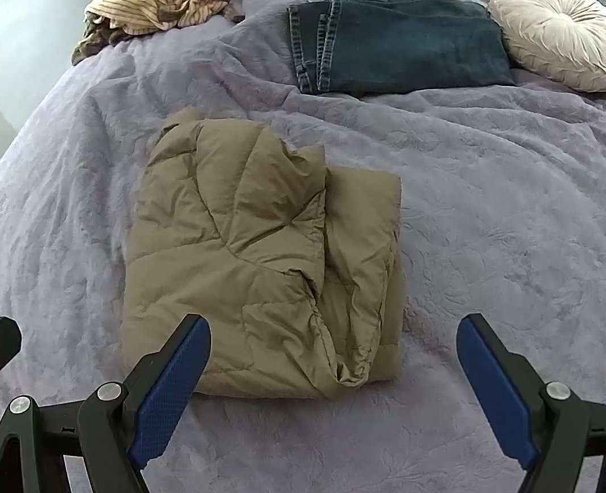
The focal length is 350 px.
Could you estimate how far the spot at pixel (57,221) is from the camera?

505 millimetres

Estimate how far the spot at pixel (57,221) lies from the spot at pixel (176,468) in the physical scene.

453 millimetres

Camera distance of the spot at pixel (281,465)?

287 millimetres

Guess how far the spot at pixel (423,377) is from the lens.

298 millimetres

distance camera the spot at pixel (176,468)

312 millimetres

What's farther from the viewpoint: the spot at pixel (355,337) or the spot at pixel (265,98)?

the spot at pixel (265,98)

